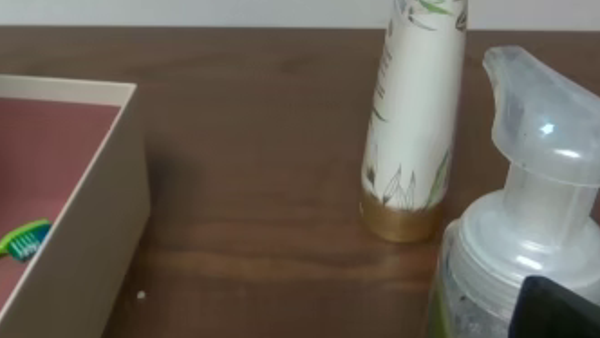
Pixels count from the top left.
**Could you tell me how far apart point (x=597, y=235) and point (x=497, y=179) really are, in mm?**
244 mm.

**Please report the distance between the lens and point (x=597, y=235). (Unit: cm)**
17.5 cm.

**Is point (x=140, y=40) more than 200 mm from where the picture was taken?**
Yep.

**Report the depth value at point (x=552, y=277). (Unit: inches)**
6.6 in.

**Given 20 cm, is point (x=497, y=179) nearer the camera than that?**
Nope.

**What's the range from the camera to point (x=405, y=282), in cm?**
33.5 cm.

